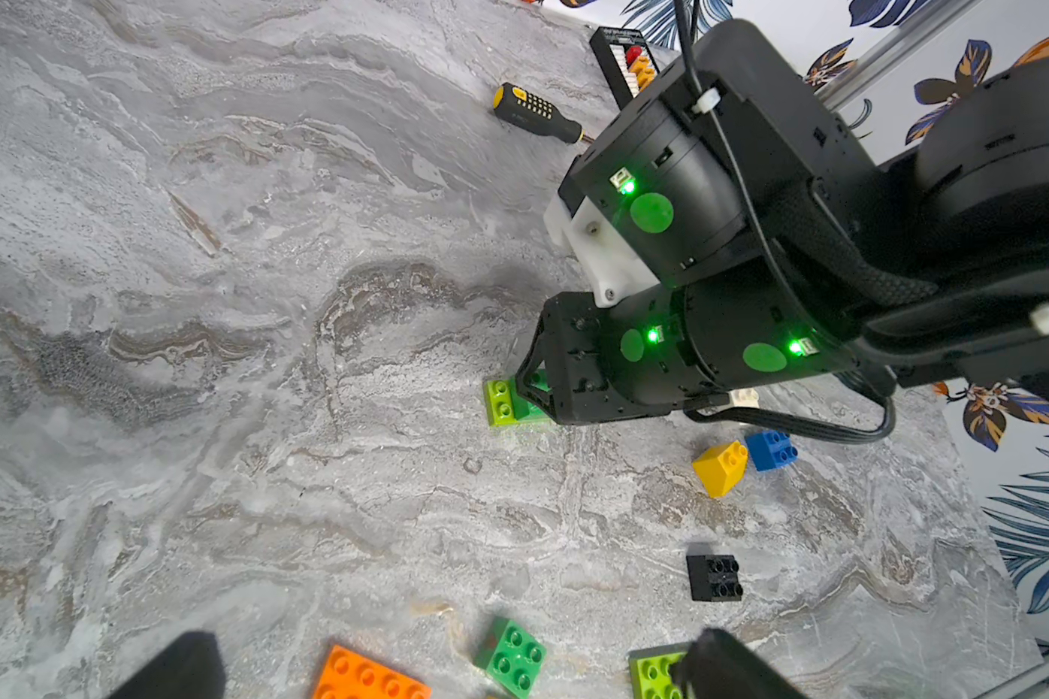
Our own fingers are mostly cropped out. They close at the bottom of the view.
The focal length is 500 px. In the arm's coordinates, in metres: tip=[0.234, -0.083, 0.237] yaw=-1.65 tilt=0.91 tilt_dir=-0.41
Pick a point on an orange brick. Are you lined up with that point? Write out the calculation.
Orange brick: pixel (367, 698)
Spot straight below the gripper: (306, 612)
Offset right in the picture ≈ 0.036 m
Offset up in the picture ≈ -0.042 m
Picture right, in the arm's axes = (cos(yaw), sin(yaw)) = (cos(-1.65), sin(-1.65)) = (-0.079, -0.997)
Picture up, in the arm's axes = (-sin(yaw), cos(yaw)) = (0.997, -0.079)
Move = offset right * picture right + offset up * picture up = 0.036 * (-0.079, -0.997) + (-0.042) * (0.997, -0.079) = (-0.045, -0.033) m
Goal = tip + move = (0.234, -0.083) + (-0.045, -0.033) = (0.189, -0.116) m
Distance to move = sqrt((-0.045)^2 + (-0.033)^2) = 0.056 m
Lined up (within 0.02 m)? 0.056 >= 0.02, so no
